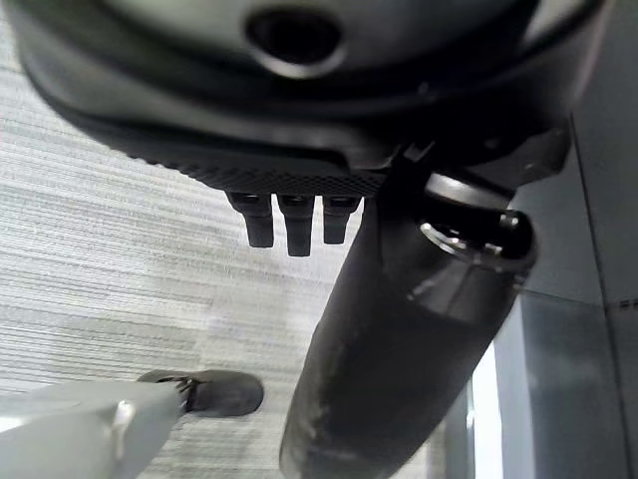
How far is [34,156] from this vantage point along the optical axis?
0.52 meters

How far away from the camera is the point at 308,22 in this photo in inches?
1.74

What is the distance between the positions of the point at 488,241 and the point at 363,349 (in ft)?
0.12

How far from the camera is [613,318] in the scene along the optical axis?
61.0 centimetres

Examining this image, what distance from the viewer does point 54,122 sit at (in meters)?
0.54

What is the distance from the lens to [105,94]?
0.166 ft

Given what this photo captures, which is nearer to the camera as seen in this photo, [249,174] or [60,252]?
[249,174]

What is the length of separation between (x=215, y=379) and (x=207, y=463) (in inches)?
5.52

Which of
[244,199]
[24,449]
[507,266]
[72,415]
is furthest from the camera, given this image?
[72,415]

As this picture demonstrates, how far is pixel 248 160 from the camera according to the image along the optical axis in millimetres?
65

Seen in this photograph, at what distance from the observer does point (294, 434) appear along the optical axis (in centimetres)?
9.3

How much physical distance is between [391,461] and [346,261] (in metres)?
0.06

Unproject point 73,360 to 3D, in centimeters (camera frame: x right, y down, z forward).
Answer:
(-40.0, 16.6, 46.7)

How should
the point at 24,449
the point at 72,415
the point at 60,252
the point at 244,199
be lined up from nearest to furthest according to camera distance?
the point at 244,199, the point at 24,449, the point at 72,415, the point at 60,252

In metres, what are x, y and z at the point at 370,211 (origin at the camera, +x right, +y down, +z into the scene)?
(0.009, -0.010, 0.073)

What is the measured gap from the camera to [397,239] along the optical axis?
65 mm

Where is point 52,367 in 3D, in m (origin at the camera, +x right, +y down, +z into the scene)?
(-0.424, 0.174, 0.457)

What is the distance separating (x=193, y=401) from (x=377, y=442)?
1.490ft

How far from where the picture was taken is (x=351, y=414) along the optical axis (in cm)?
7.8

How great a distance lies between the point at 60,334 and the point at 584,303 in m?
0.94

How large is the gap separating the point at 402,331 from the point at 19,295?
0.64 m

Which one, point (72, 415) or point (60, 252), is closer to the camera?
point (72, 415)
